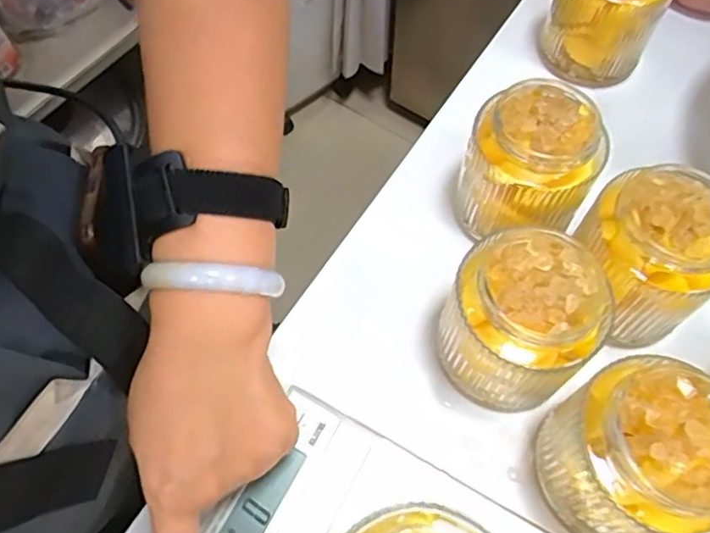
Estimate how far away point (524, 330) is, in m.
0.334
